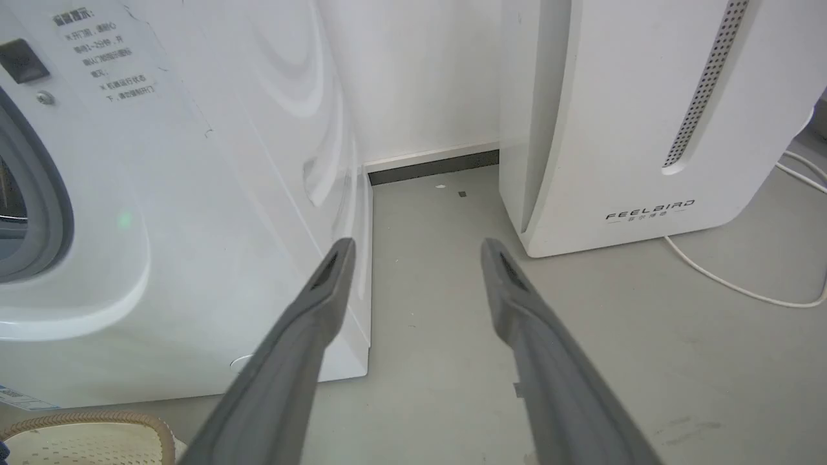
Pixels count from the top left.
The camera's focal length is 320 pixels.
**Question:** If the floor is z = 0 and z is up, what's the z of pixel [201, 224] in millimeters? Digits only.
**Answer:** 356

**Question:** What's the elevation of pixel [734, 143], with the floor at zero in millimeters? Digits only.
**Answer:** 212

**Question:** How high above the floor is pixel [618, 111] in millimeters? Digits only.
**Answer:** 294

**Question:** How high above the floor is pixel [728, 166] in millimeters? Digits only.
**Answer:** 171

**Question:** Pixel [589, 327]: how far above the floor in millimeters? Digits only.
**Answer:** 0

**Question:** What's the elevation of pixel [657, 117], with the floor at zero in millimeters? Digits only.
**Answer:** 276

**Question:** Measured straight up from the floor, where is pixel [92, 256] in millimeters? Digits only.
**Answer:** 330

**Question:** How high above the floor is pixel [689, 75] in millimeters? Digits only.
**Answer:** 325

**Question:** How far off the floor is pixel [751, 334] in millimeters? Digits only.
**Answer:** 0

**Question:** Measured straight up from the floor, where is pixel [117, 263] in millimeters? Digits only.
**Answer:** 317

